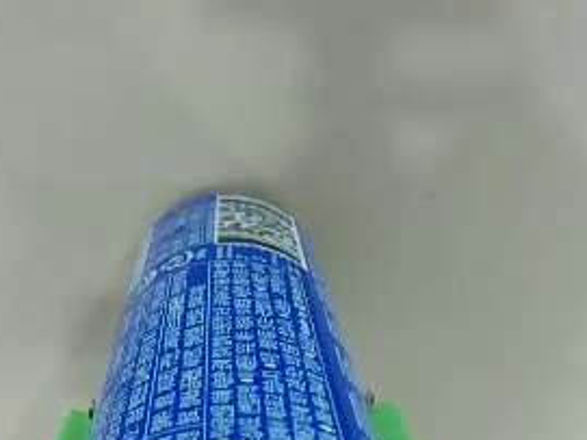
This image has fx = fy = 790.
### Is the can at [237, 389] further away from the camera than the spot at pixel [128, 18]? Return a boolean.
False

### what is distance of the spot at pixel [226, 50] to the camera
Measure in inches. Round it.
About 8 in.

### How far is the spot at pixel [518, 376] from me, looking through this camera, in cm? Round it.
About 23 cm.

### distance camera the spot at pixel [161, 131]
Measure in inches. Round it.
About 8 in.

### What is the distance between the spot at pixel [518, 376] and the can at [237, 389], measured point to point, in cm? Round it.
About 15 cm.

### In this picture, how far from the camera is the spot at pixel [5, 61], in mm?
About 205 mm.

